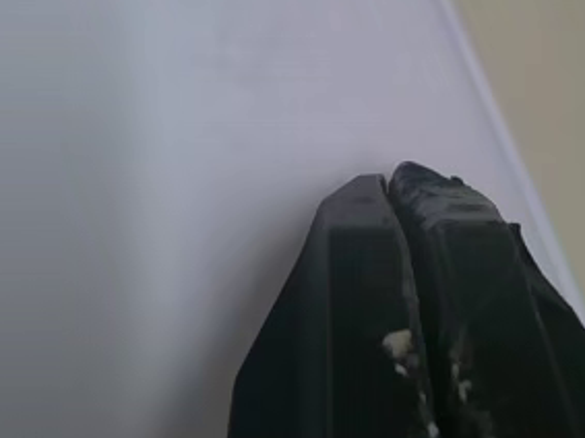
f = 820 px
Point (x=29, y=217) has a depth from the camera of 92 mm.
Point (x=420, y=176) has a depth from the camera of 87 mm.
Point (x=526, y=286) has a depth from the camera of 69 mm.
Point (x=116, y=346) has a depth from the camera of 88 mm.
